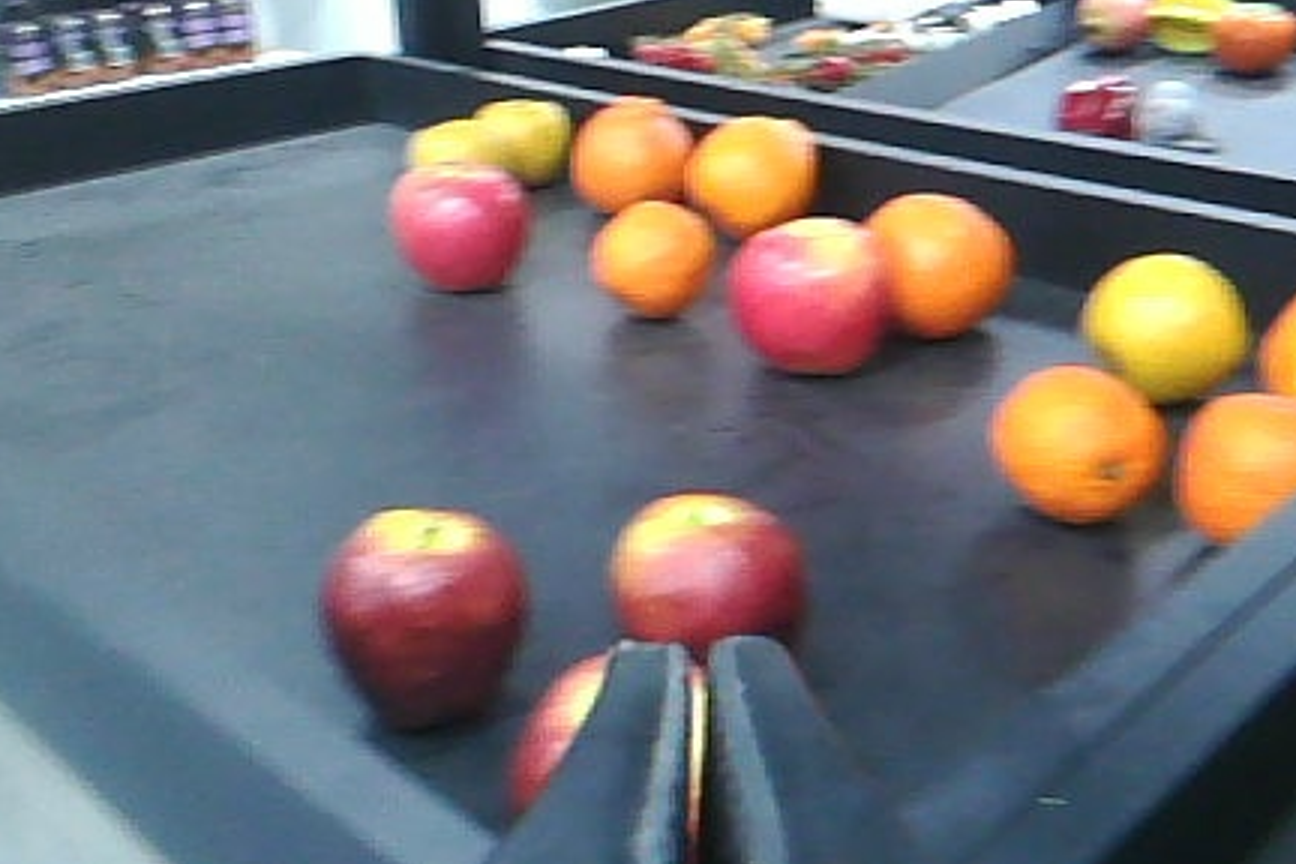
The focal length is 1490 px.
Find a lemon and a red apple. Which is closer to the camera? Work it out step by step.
Lemon: at (1162, 316), depth ≈ 81.2 cm
Red apple: at (424, 595), depth ≈ 54.8 cm
Compare the depths: 54.8 < 81.2
Closer to the camera: red apple
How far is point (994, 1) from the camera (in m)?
1.920
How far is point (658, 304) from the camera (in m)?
0.976
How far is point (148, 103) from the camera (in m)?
1.394
